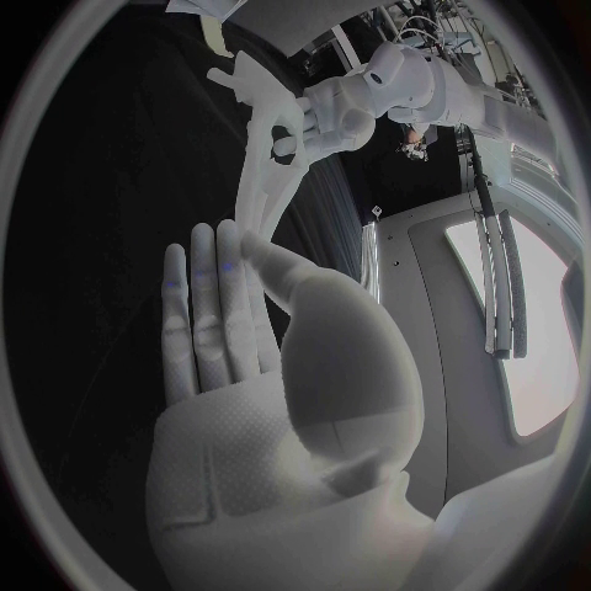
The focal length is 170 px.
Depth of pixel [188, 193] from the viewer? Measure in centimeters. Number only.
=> 37.7
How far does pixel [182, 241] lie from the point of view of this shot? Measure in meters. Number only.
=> 0.359
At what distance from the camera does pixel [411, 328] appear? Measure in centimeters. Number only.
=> 124.7
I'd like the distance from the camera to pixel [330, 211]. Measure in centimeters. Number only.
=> 132.3
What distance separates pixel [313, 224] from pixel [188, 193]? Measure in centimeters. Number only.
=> 77.2
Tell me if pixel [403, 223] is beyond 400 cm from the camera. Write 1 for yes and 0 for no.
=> 0
